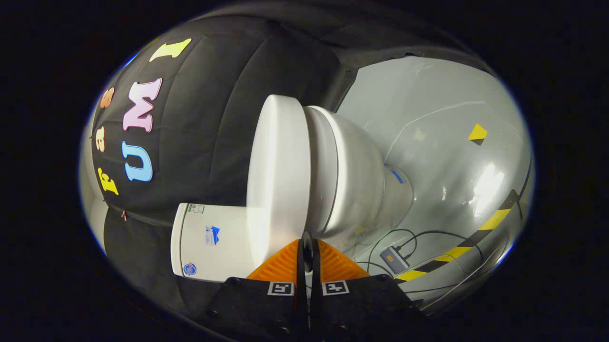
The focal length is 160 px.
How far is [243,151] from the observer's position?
0.80m

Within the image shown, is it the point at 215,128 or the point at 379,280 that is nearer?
the point at 379,280

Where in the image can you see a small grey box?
[394,259]

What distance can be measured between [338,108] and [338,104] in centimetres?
3.2

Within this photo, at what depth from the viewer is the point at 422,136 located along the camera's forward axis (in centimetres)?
36.1

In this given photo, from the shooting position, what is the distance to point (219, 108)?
0.59 meters

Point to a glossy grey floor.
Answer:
(442, 142)

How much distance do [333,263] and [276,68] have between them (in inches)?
32.92

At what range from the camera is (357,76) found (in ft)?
2.09

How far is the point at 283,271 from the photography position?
0.09m

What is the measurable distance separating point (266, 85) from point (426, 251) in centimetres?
95.2

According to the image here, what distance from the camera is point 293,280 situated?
74mm

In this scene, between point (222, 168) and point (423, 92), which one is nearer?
point (423, 92)

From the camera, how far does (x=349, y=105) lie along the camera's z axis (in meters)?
0.71

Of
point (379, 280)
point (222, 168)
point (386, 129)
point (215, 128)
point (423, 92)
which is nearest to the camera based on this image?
point (379, 280)

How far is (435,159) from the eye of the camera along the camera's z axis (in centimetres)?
31.6

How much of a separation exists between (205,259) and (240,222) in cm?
20.5

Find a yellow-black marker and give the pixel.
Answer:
[476,134]

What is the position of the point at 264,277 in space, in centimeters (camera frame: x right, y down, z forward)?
(-2.8, 7.3, 7.6)

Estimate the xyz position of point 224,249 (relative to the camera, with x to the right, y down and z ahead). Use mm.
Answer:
(-252, 245, 366)

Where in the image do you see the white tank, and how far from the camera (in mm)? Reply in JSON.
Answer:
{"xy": [209, 242], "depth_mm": 363}
